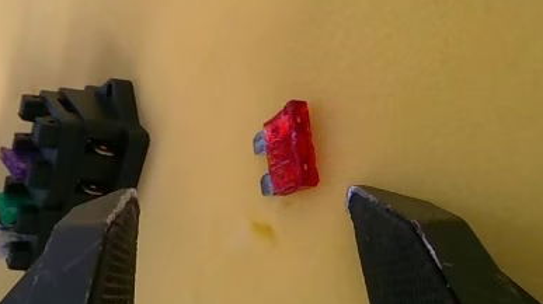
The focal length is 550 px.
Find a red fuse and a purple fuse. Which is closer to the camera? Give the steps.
Red fuse: at (285, 139), depth ≈ 11.9 cm
Purple fuse: at (17, 163), depth ≈ 18.6 cm
Comparison: 11.9 < 18.6
Closer: red fuse
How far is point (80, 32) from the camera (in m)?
0.249
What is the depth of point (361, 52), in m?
0.107
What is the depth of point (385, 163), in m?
0.101
